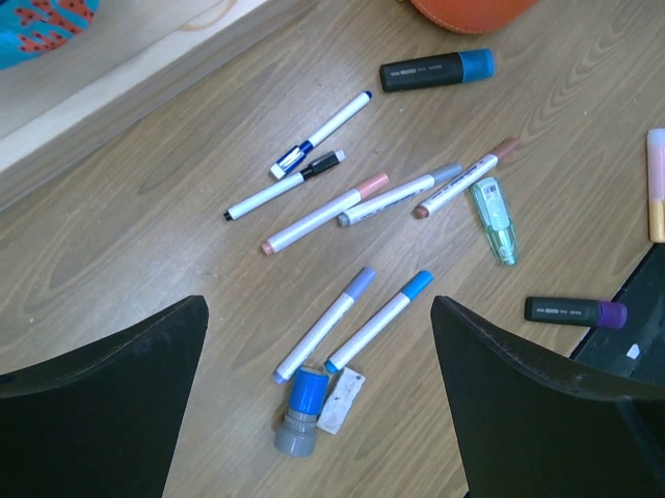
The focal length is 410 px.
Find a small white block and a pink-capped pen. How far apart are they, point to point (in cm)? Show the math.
Small white block: pixel (349, 383), depth ≈ 34.4 cm
Pink-capped pen: pixel (328, 212), depth ≈ 34.3 cm
Gap in the image plane ≈ 14.6 cm
Depth gap = 34.4 - 34.3 = 0.1 cm
Distance = sqrt(gap in the image plane^2 + depth gap^2) = sqrt(14.6^2 + 0.1^2) = 14.6 cm
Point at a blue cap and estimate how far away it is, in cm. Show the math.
Position in the image: (476, 61)
Edges: (474, 50), (478, 78)
Apparent size = sqrt((478 - 474)^2 + (78 - 50)^2) = 28 px
Physical size ≈ 2.6 cm
Distance = focal length * physical size / apparent size = 410 * 2.6 / 28 = 38.1 cm
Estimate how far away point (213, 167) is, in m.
0.329
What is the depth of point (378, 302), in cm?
36.1
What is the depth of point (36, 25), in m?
0.192
